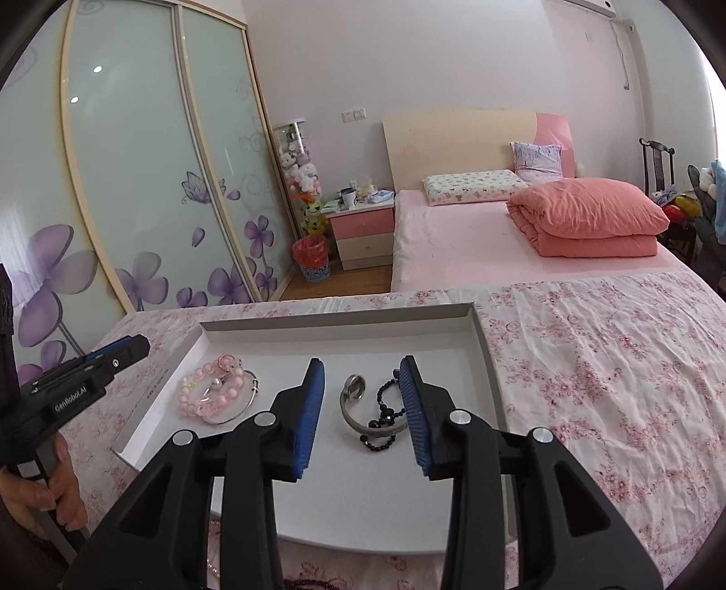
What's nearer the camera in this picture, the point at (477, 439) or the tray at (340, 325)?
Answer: the point at (477, 439)
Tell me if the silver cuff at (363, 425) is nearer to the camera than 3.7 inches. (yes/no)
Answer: no
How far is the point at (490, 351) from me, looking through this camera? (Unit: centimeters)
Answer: 19.5 centimeters
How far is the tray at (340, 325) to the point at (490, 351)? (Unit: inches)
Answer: 5.9 inches
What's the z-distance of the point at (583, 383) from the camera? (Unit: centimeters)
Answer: 17.4 centimeters
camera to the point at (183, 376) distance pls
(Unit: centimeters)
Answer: 27.8 centimeters
